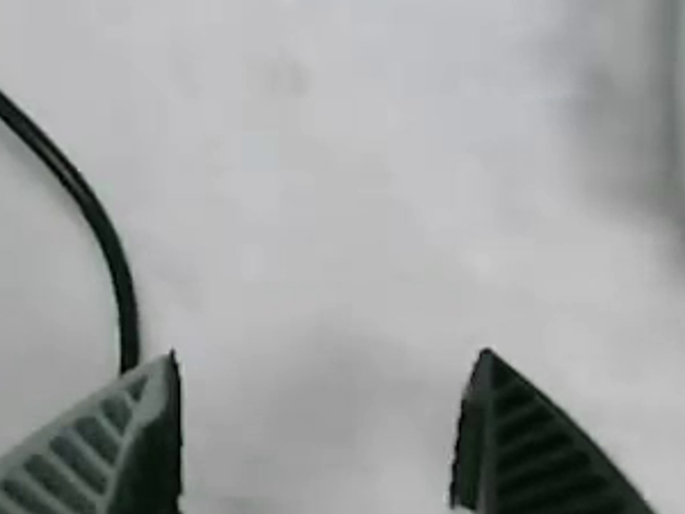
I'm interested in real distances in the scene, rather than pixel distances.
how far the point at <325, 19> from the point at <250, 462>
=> The distance from the point at <325, 19> to the point at <250, 462> is 2.8 inches.
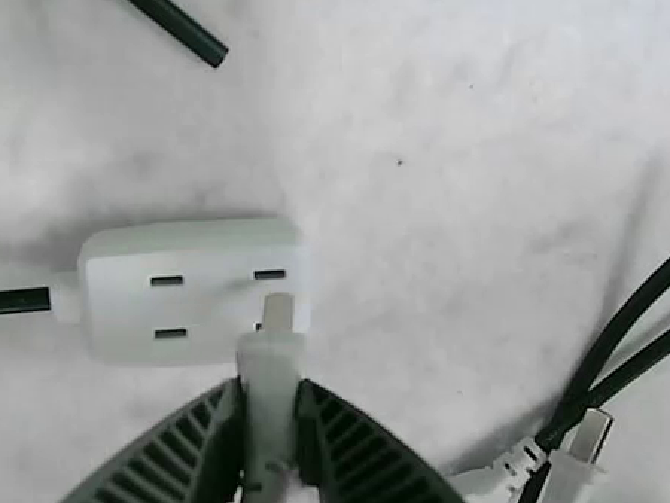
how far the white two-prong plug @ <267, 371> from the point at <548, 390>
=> The distance from the white two-prong plug @ <267, 371> to the point at <548, 390> is 4.0 inches.
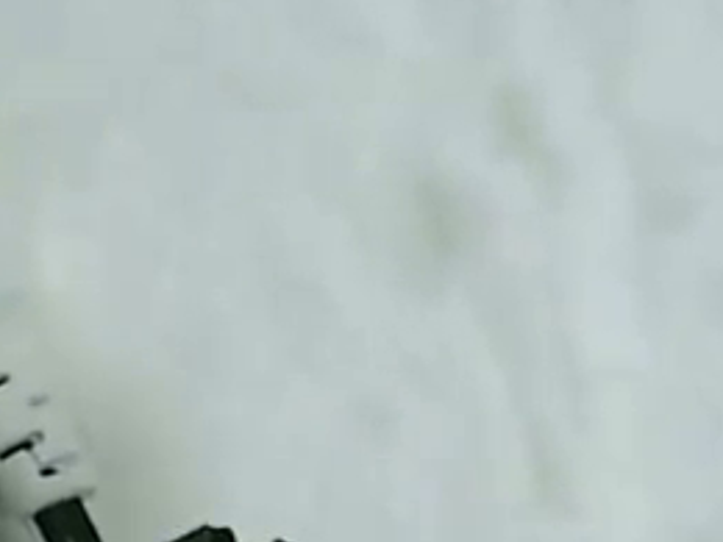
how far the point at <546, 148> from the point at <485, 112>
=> The distance from the point at <546, 148> to the point at <485, 112> is 0.3 inches.
